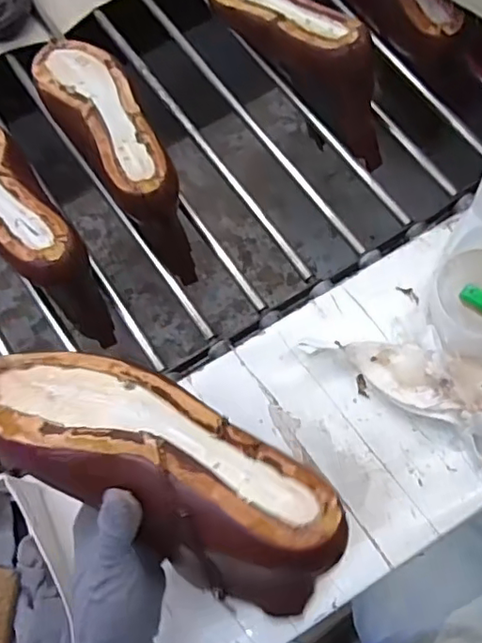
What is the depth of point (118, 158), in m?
0.565
